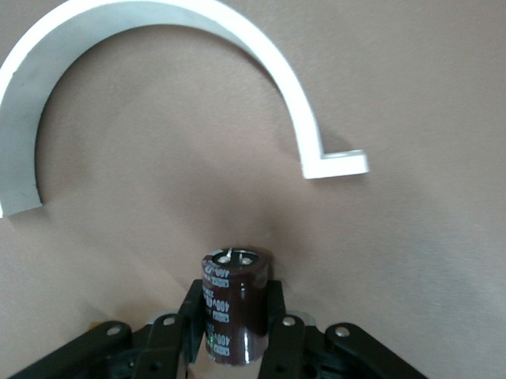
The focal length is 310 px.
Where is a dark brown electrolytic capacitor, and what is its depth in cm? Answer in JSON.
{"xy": [234, 282], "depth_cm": 12.8}
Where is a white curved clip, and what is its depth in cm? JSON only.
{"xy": [77, 24], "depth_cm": 13.4}
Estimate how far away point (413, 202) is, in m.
0.146
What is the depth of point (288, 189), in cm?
15.3
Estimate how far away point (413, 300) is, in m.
0.154
